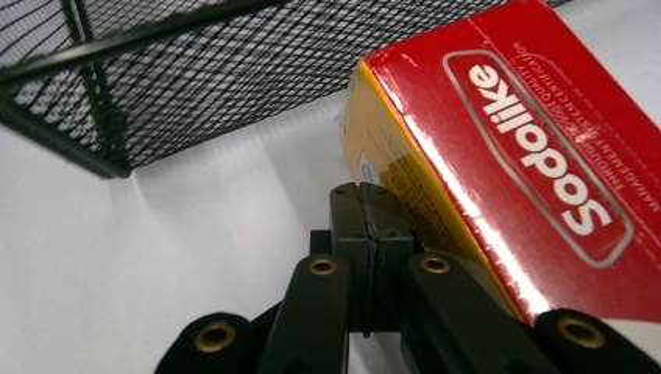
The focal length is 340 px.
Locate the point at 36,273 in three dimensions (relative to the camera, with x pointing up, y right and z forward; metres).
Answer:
(-0.029, -0.098, 0.112)

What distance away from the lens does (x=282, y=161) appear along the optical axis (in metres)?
0.128

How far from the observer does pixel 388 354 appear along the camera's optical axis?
0.108 m

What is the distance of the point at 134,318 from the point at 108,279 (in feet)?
0.053

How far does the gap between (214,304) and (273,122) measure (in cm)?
7.0

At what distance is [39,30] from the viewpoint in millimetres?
143

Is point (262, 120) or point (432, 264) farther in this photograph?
point (262, 120)

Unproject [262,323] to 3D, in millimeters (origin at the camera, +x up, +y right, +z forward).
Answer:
(-25, -12, 63)

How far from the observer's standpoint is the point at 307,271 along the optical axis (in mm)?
68

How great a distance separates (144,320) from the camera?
10.9 cm

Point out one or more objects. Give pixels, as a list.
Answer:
- long red box (530,141)

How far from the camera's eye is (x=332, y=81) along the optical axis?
0.135 meters

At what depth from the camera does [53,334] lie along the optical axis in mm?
106

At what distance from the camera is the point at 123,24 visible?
0.146 metres

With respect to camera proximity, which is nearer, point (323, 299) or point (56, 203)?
point (323, 299)

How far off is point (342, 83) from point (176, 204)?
0.258 feet

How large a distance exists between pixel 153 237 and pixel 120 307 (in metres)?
0.024
